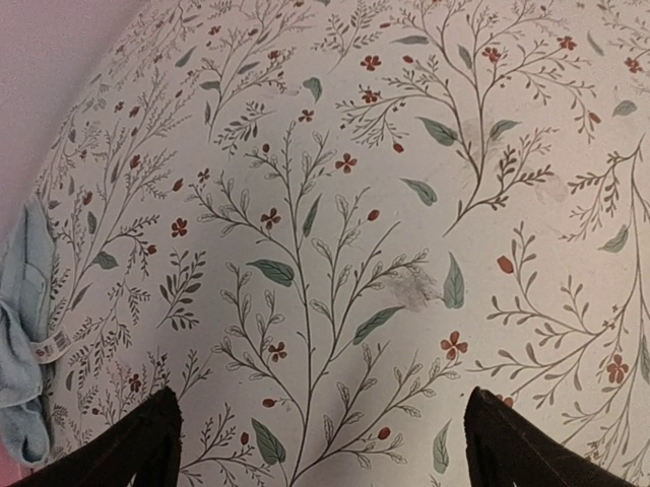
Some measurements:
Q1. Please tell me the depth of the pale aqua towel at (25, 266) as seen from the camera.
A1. 29.9 cm

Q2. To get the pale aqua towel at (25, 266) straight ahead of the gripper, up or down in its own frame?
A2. down

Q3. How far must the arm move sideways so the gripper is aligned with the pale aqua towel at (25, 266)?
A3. 34.3 cm to the left

